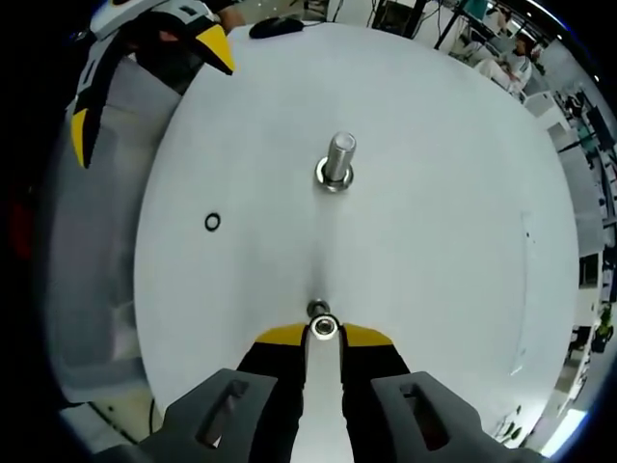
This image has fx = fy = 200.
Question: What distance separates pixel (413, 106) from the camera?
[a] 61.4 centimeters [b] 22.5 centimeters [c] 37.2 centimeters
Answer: [b] 22.5 centimeters

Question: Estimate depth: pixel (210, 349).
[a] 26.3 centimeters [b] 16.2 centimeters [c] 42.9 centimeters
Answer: [b] 16.2 centimeters

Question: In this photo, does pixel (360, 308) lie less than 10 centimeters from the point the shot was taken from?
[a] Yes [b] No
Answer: [b] No

